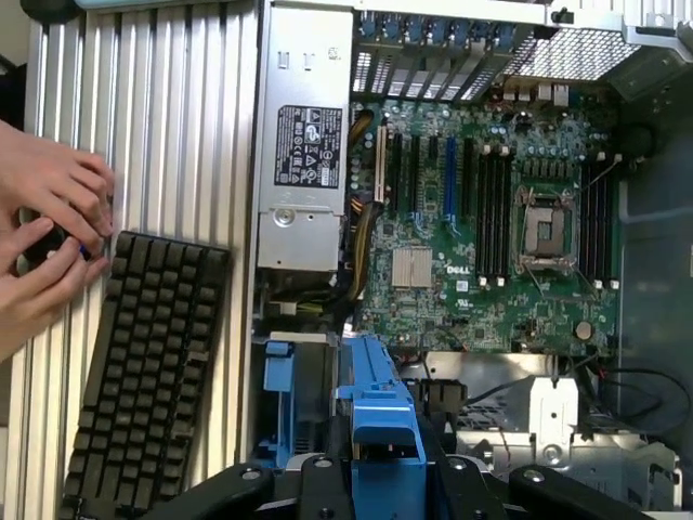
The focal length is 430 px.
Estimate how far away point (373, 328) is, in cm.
48.7
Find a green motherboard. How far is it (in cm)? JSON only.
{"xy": [488, 217], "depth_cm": 49.4}
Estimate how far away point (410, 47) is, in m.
0.391
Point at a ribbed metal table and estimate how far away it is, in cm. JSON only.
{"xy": [217, 130], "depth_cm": 50.6}
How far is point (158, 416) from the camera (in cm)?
45.5
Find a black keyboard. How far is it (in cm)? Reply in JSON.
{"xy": [147, 367], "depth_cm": 45.8}
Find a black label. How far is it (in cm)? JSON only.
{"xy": [309, 163], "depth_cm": 33.8}
